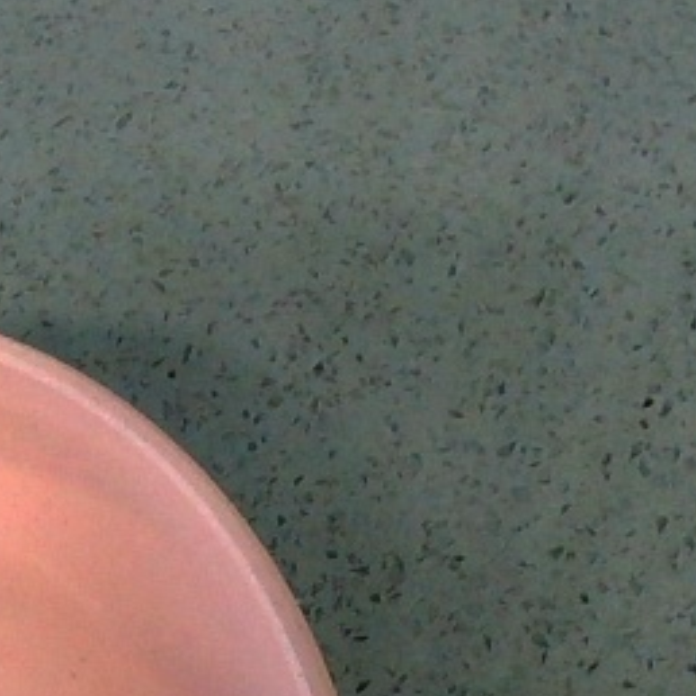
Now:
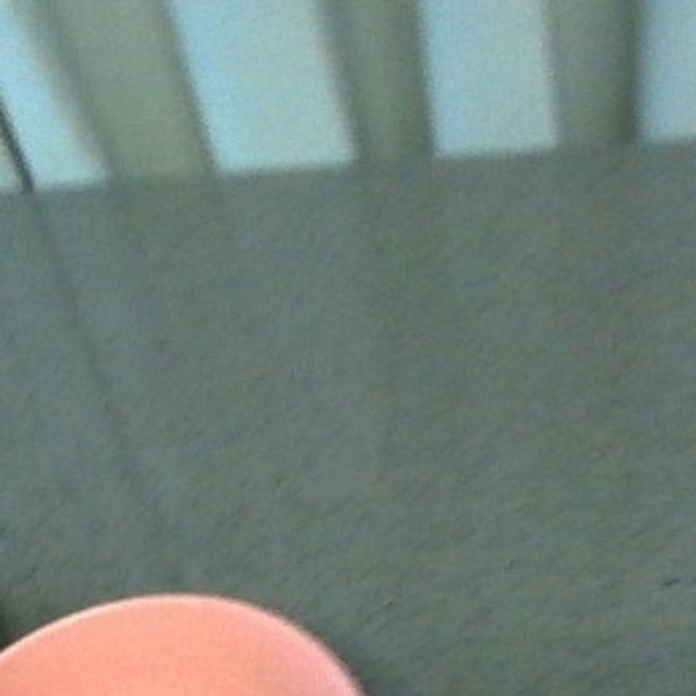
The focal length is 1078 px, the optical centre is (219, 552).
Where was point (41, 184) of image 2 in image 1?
out of view
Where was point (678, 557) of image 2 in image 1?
out of view
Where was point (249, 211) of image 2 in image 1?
out of view
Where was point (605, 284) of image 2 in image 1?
out of view
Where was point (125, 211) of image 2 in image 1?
out of view
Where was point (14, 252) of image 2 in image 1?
out of view
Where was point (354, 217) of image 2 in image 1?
out of view
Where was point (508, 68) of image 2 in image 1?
out of view
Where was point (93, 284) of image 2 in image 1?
out of view
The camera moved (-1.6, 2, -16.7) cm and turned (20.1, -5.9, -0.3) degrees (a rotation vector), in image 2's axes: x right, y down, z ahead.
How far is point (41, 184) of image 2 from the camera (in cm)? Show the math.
Match in image 1: out of view, so can't triangulate
Depth: about 64.6 cm
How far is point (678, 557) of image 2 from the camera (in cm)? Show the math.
Match in image 1: out of view, so can't triangulate
Depth: about 35.3 cm
